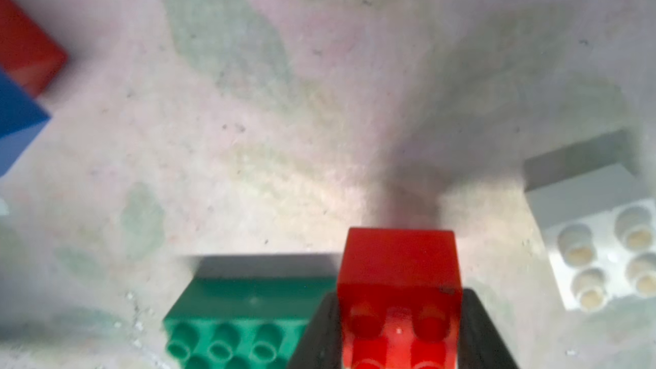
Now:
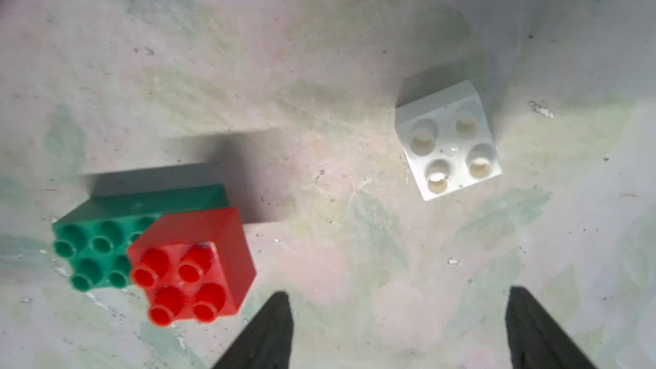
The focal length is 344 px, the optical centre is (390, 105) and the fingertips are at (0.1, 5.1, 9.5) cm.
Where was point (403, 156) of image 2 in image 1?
[527, 245]
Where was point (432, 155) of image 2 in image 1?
[586, 265]
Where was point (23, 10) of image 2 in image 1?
[101, 84]
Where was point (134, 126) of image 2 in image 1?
[219, 206]
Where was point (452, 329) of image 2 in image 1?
out of view
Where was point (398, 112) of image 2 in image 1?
[528, 198]
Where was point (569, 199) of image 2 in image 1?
out of view
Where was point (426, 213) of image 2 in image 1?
[547, 303]
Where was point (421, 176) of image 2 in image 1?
[566, 284]
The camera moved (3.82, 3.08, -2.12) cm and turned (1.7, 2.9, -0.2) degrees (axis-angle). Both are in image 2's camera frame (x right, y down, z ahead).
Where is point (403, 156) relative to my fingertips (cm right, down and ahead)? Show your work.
In image 1: (527, 245)
Lens distortion: small
Without the rotation = (527, 245) rotated by (-1.7, -2.9, 0.2) degrees = (508, 255)
Disparity in x = 508 - 403 = 105 px
Pixels from centre = 508 - 390 = 118 px
Depth = (focal length * move right - pixels from centre * move ahead) / disparity = (344 * 3.82 - 118 * (-2.12)) / 105 = (1314.08 - (-250.16)) / 105 = 1564.24 / 105 = 14.9 cm
Right of the camera = (x - centre x) * depth / focal length = (403 - 390) * 14.9 / 344 = 0.6 cm
Down from the camera = (y - centre y) * depth / focal length = (156 - 105) * 14.9 / 344 = 2.2 cm
From the fingertips = (right, down, depth) - fingertips = (0.6, 2.2, 14.9) - (0.1, 5.1, 9.5) = (0.5, -2.9, 5.4) cm
Between the fingers? no
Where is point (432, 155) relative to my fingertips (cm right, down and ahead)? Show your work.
In image 1: (586, 265)
Lens distortion: small
Without the rotation = (586, 265) rotated by (-1.7, -2.9, 0.2) degrees = (566, 274)
Disparity in x = 566 - 432 = 134 px
Pixels from centre = 566 - 390 = 176 px
Depth = (focal length * move right - pixels from centre * move ahead) / disparity = (344 * 3.82 - 176 * (-2.12)) / 134 = (1314.08 - (-373.12)) / 134 = 1687.2 / 134 = 12.6 cm
Right of the camera = (x - centre x) * depth / focal length = (432 - 390) * 12.6 / 344 = 1.5 cm
Down from the camera = (y - centre y) * depth / focal length = (155 - 105) * 12.6 / 344 = 1.8 cm
From the fingertips = (right, down, depth) - fingertips = (1.5, 1.8, 12.6) - (0.1, 5.1, 9.5) = (1.4, -3.3, 3.1) cm
Between the fingers? no
